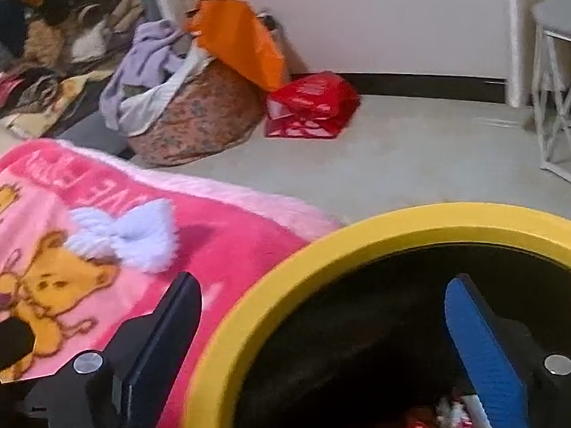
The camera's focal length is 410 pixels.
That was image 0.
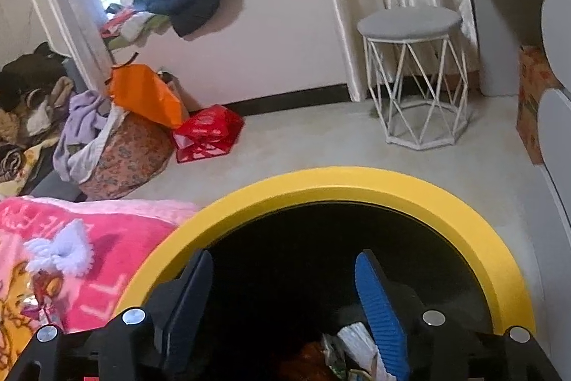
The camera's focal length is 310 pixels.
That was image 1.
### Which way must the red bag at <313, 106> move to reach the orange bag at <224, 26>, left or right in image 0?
Left.

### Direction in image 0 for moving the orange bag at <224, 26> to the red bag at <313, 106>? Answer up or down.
Down.

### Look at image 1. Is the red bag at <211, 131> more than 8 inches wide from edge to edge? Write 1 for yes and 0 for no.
1

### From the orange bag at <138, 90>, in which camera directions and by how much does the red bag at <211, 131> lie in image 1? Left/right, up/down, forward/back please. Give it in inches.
14.1 inches right / 8.0 inches down / 3.7 inches forward.

